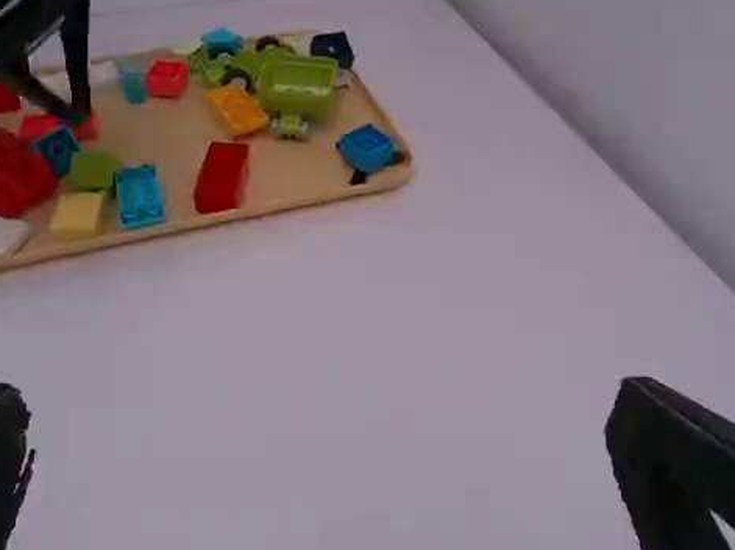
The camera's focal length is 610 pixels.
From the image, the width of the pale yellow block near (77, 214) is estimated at 3.4 centimeters.
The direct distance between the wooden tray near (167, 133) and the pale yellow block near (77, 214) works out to 13.1 centimeters.
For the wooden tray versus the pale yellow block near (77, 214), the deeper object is the wooden tray.
